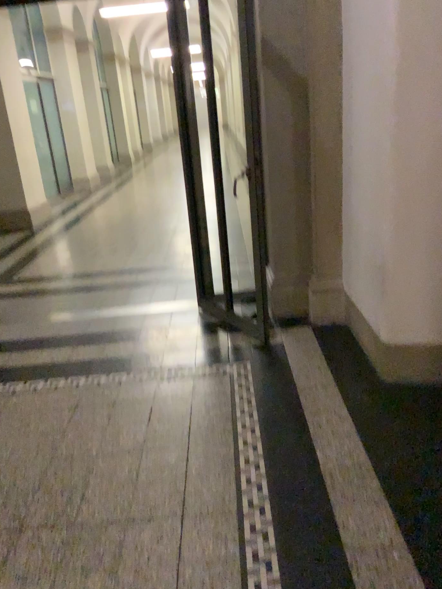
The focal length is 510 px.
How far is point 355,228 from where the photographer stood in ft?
9.51

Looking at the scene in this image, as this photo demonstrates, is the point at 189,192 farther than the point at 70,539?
Yes

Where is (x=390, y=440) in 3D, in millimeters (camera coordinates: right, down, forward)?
(707, 609, 2136)

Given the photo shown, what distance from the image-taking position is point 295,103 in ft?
9.84

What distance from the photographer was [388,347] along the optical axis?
2.64 m

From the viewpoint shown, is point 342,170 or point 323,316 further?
point 323,316

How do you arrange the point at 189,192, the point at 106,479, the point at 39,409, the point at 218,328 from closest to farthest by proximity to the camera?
1. the point at 106,479
2. the point at 39,409
3. the point at 218,328
4. the point at 189,192

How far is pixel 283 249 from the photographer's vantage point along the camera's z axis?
350 cm

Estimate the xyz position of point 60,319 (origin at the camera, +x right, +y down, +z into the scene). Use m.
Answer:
(-1.17, 0.18, 3.72)

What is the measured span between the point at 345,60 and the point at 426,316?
4.56ft

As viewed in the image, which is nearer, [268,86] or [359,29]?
[359,29]

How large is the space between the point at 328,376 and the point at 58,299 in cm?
238

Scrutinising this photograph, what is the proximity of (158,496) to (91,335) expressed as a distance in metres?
1.66

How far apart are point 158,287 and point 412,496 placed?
2.69 metres

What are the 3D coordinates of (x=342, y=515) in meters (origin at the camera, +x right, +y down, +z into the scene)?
(0.42, 0.77, 1.79)

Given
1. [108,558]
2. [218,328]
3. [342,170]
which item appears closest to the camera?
[108,558]

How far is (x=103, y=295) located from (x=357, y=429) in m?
2.48

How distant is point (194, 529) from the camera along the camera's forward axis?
1787 millimetres

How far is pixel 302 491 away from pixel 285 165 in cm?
203

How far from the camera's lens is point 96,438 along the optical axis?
7.68 feet

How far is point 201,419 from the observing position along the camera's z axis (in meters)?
2.42

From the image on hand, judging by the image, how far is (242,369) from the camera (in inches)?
111

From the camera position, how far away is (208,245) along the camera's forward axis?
3522 mm
